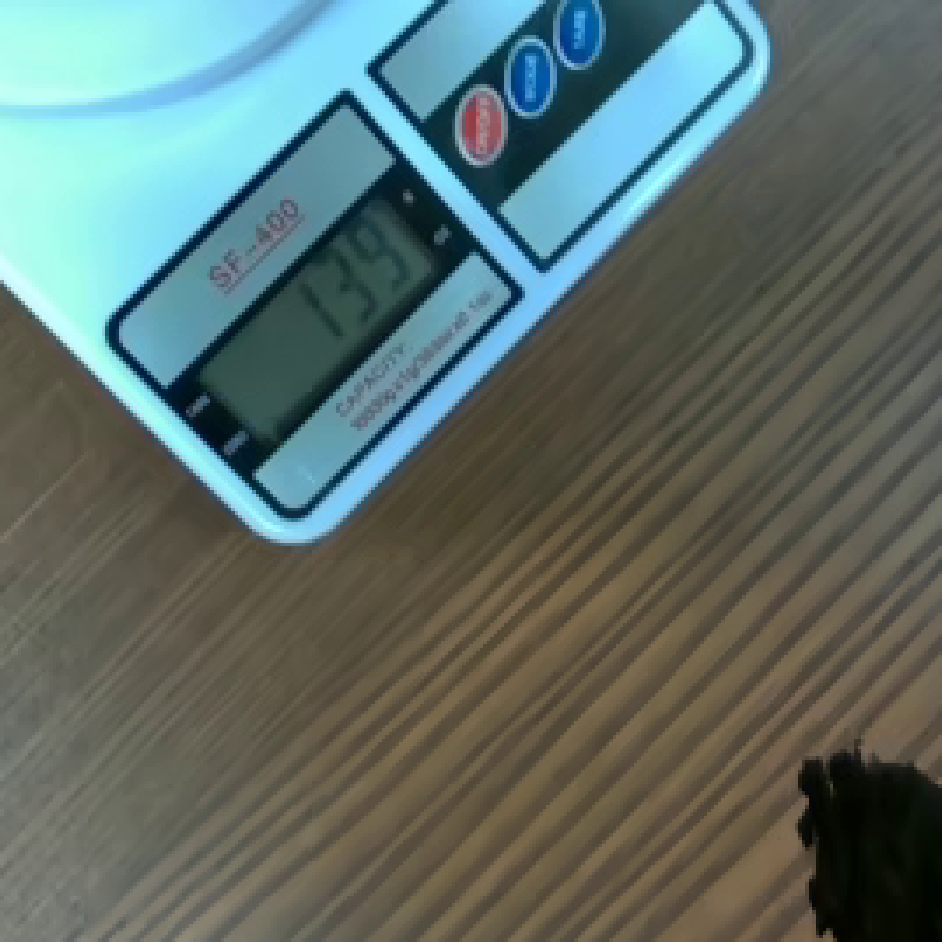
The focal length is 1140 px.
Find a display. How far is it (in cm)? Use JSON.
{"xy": [323, 316], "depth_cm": 22.7}
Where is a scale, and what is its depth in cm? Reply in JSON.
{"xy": [292, 138], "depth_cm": 22.1}
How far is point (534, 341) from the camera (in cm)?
25.3
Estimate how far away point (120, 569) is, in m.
0.24
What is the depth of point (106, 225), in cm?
21.6
